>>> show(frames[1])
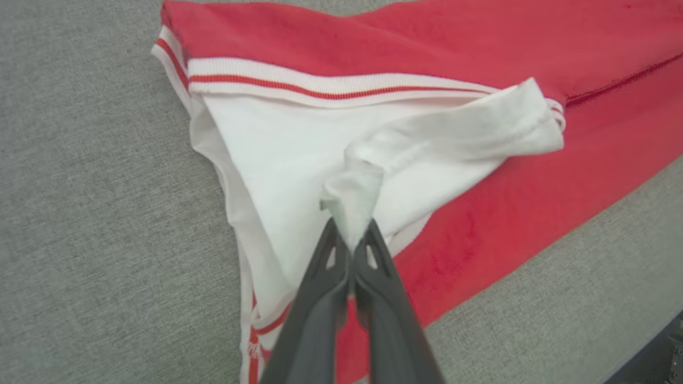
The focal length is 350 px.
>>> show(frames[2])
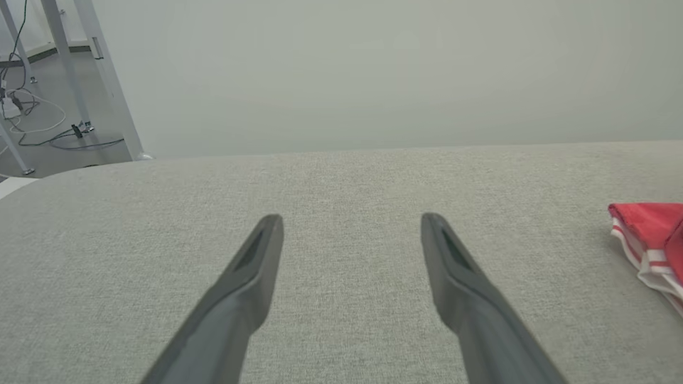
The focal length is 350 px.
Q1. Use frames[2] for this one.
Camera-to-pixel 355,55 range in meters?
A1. 0.577 m

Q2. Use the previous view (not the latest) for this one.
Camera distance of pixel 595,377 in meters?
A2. 0.179 m

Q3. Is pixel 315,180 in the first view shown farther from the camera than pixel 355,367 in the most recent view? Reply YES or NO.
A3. NO

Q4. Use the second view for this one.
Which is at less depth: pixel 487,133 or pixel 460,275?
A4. pixel 460,275

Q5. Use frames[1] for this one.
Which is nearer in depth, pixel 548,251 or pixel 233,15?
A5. pixel 233,15

